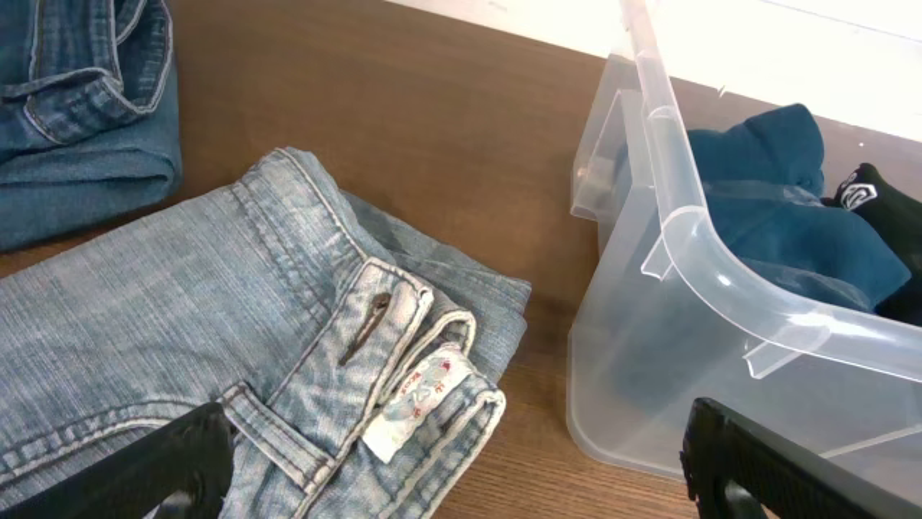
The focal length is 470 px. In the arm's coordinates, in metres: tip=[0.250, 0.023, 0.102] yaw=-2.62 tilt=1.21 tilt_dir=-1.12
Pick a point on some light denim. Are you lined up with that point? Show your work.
Light denim: pixel (203, 309)
Where the gripper would land if lowered vertically: below the image
Error right in the image ≈ -0.092 m
Error up in the image ≈ 0.074 m
Image right, in the arm's axes = (cos(yaw), sin(yaw)) = (cos(-2.62), sin(-2.62)) = (-0.867, -0.498)
Image up, in the arm's axes = (-sin(yaw), cos(yaw)) = (0.498, -0.867)
Move = error right · image right + error up · image up = -0.092 · (-0.867, -0.498) + 0.074 · (0.498, -0.867) = (0.117, -0.018) m
Goal = tip + move = (0.250, 0.023) + (0.117, -0.018) = (0.367, 0.005) m
Length of the move = √(0.117² + (-0.018)²) = 0.118 m
Lined up (within 0.02 m)? 0.118 ≥ 0.02, so no
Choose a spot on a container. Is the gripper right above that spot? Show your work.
Container: pixel (689, 330)
Where the gripper would land if lowered vertically: below the image
Error right in the image ≈ 0.077 m
Error up in the image ≈ 0.044 m
Image right, in the arm's axes = (cos(yaw), sin(yaw)) = (cos(-2.62), sin(-2.62)) = (-0.867, -0.498)
Image up, in the arm's axes = (-sin(yaw), cos(yaw)) = (0.498, -0.867)
Move = error right · image right + error up · image up = 0.077 · (-0.867, -0.498) + 0.044 · (0.498, -0.867) = (-0.045, -0.076) m
Goal = tip + move = (0.250, 0.023) + (-0.045, -0.076) = (0.205, -0.053) m
Length of the move = √((-0.045)² + (-0.076)²) = 0.088 m
Lined up (within 0.02 m)? 0.088 ≥ 0.02, so no
